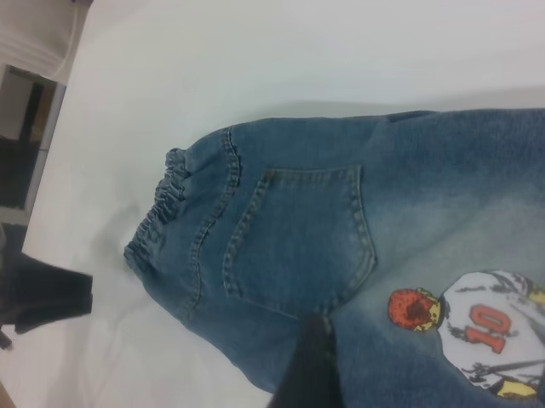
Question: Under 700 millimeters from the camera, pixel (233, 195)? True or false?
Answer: True.

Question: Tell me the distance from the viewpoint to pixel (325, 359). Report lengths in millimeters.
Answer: 102 millimeters.

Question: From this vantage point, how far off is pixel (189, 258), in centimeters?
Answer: 42.2 centimeters.

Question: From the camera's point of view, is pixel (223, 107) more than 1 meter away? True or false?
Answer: False.

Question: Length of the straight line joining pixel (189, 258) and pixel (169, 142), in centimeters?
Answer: 19.0 centimeters.

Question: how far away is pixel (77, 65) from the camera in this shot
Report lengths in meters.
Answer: 0.768 meters.

